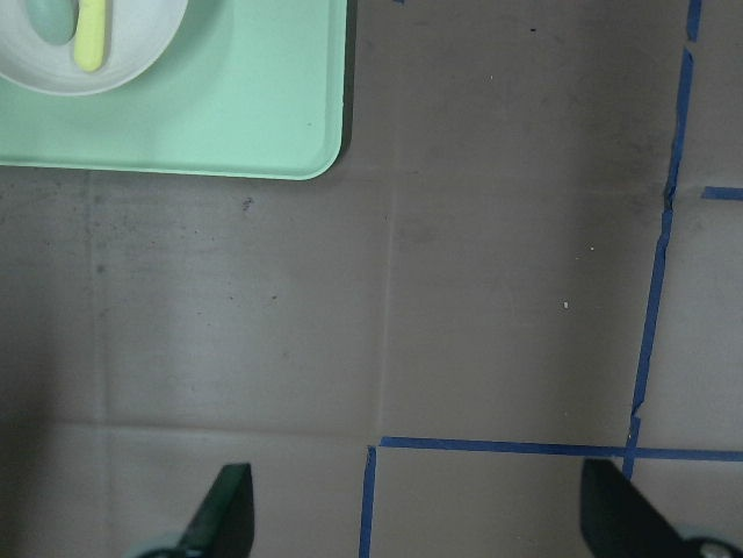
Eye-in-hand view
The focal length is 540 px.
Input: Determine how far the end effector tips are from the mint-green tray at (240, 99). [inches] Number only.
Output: 14.1
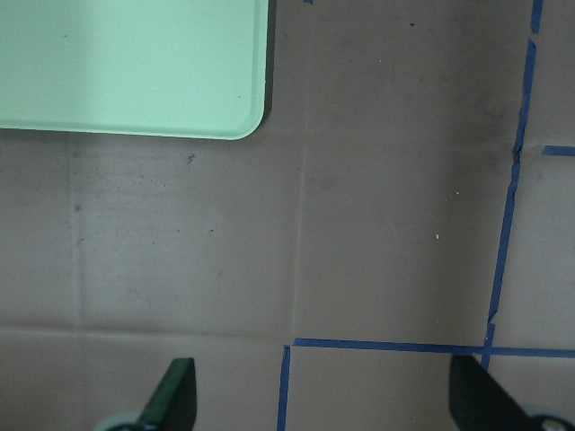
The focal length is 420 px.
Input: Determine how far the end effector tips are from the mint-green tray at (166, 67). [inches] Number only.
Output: 14.6
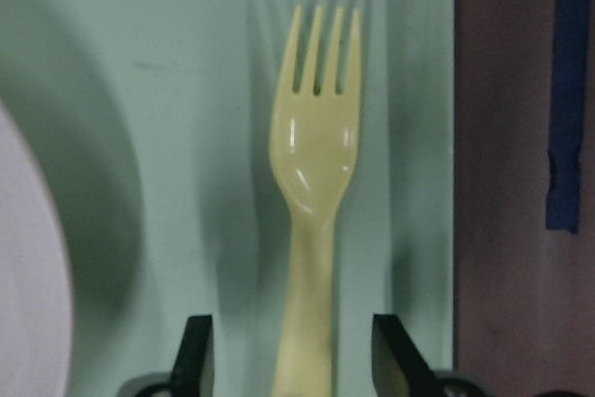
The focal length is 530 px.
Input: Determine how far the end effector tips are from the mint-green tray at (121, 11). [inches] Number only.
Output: 4.4
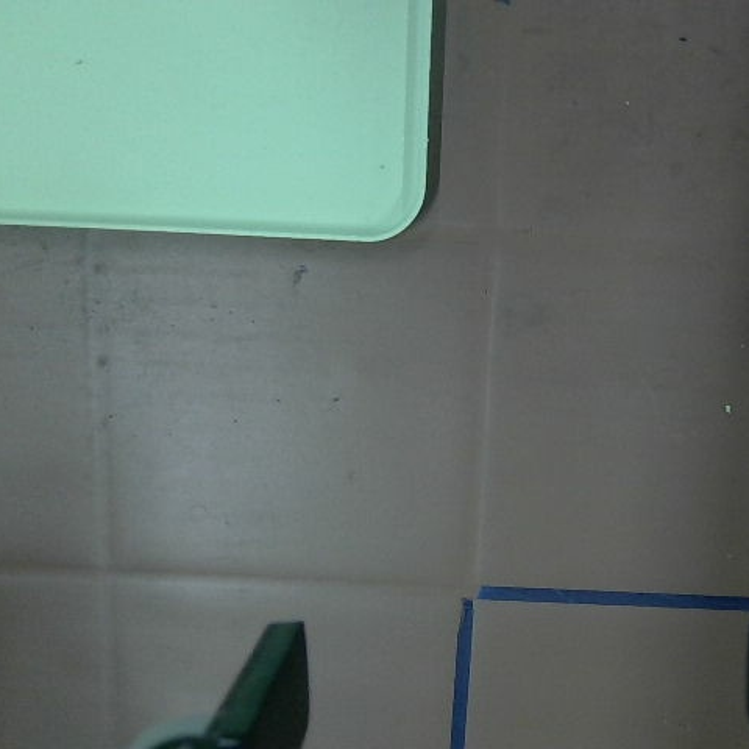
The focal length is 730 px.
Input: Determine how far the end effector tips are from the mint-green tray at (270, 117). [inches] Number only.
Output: 14.4
